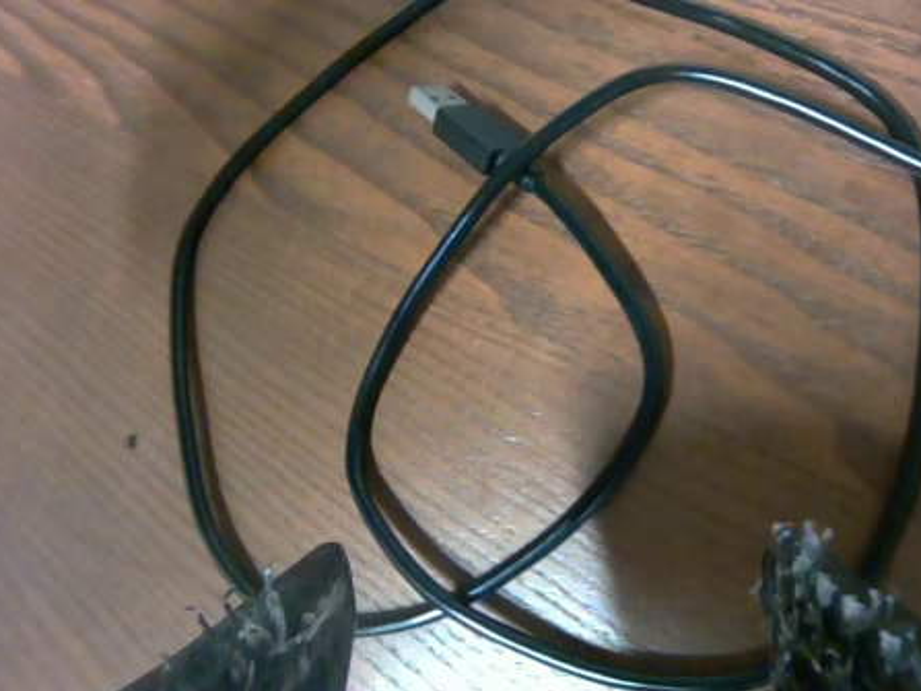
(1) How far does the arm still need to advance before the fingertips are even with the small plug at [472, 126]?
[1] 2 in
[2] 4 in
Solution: 2
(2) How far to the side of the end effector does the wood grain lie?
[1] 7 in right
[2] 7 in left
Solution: 2
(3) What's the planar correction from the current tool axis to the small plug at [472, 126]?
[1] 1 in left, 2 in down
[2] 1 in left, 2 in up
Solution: 2
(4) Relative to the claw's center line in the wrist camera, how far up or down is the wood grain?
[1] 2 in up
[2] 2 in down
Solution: 1
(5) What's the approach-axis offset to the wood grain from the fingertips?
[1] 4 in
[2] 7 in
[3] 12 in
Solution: 2
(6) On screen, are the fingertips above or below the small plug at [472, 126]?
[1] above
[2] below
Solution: 2
